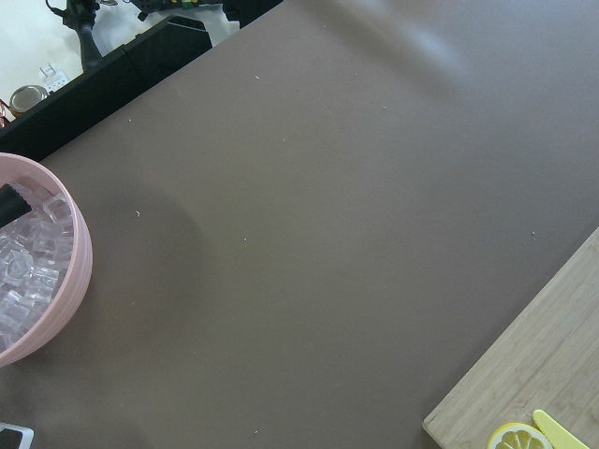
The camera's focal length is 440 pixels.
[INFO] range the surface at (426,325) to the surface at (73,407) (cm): 34.1
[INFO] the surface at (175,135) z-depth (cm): 51.0
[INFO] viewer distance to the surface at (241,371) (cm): 41.0
